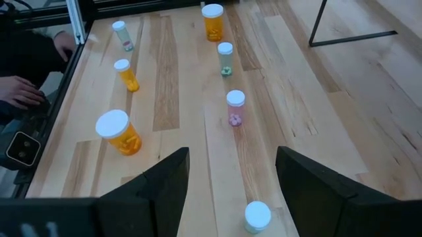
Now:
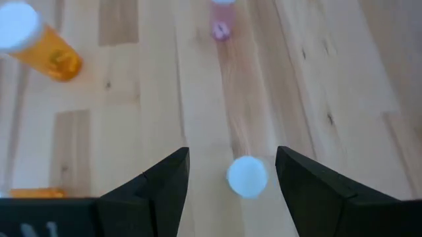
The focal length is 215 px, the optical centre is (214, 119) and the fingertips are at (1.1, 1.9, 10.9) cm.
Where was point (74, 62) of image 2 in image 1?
[137, 142]
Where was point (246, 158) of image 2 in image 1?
[256, 202]
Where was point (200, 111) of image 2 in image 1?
[223, 175]
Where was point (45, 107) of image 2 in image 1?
[114, 173]
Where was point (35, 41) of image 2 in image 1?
[123, 131]
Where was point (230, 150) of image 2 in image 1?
[246, 202]
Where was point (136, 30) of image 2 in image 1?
[178, 120]
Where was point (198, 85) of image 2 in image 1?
[221, 156]
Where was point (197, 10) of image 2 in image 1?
[219, 106]
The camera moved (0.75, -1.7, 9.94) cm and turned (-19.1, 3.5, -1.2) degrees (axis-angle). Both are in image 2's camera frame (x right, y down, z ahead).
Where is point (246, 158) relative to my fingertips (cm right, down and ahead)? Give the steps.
In image 1: (256, 202)
Lens distortion: small
With the camera's turn undone = (256, 202) rotated by (19.1, -3.5, 1.2) degrees = (239, 127)
Shift in y = 127 - 158 = -31 px
Pixels from centre = 127 - 119 = 8 px
Depth = (focal length * move down - pixels from centre * move ahead) / shift = (215 * (-1.7) - 8 * 9.94) / (-31) = (-365.5 - 79.52) / (-31) = -445.02 / (-31) = 14.4 cm
Right of the camera = (x - centre x) * depth / focal length = (246 - 214) * 14.4 / 215 = 2.1 cm
Down from the camera = (y - centre y) * depth / focal length = (158 - 119) * 14.4 / 215 = 2.6 cm
From the fingertips = (right, down, depth) - fingertips = (2.1, 2.6, 14.4) - (1.1, 1.9, 10.9) = (1.0, 0.7, 3.5) cm
Is that point where the fingertips would close? no
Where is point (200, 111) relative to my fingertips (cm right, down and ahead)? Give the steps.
In image 1: (223, 175)
Lens distortion: small
With the camera's turn undone = (223, 175) rotated by (19.1, -3.5, 1.2) degrees = (209, 102)
Shift in x = 209 - 200 = 9 px, too small to triangulate
Estimated depth ≈ 21.9 cm
Right of the camera = (x - centre x) * depth / focal length = (200 - 214) * 21.9 / 215 = -1.4 cm
Down from the camera = (y - centre y) * depth / focal length = (111 - 119) * 21.9 / 215 = -0.8 cm
From the fingertips = (right, down, depth) - fingertips = (-1.4, -0.8, 21.9) - (1.1, 1.9, 10.9) = (-2.5, -2.7, 11.0) cm
Is that point where the fingertips would close? no
